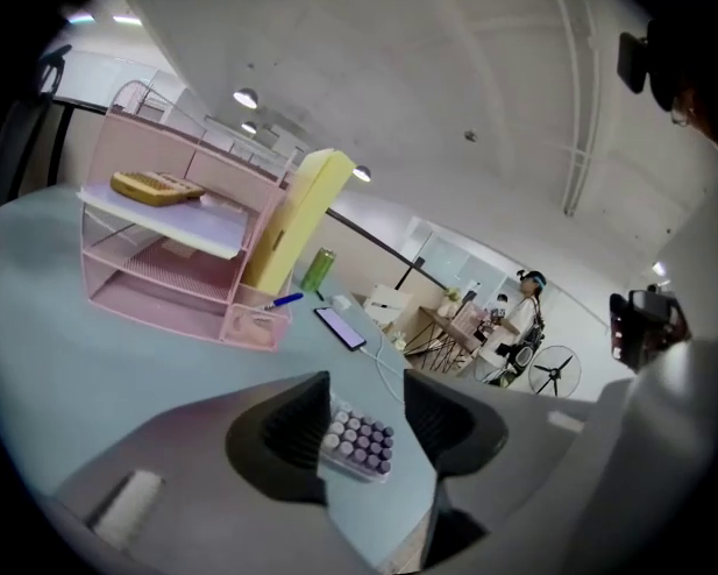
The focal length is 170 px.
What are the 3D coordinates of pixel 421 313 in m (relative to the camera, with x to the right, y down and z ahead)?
(0.642, 0.269, 1.720)

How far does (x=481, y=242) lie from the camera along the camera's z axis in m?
2.883

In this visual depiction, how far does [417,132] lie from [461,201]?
1749 mm

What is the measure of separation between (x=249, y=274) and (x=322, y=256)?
24.0 cm

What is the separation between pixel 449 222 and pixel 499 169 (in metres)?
1.505

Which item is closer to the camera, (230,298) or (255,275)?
(230,298)

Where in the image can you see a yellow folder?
[296,219]

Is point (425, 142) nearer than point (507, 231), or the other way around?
point (507, 231)

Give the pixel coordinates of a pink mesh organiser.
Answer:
[172,277]

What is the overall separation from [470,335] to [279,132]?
6.924 meters

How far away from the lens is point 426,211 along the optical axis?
12.516ft

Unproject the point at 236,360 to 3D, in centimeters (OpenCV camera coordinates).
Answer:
(-18.0, 10.7, 21.8)

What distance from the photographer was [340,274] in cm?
89.4

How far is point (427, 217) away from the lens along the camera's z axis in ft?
12.403

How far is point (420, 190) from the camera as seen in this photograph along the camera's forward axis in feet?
12.948

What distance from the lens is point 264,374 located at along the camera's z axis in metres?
0.228

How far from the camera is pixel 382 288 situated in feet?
2.826

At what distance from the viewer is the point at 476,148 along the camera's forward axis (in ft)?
7.629

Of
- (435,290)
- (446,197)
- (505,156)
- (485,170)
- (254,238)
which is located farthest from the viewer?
(446,197)

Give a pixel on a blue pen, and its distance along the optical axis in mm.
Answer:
(284, 302), 270 mm
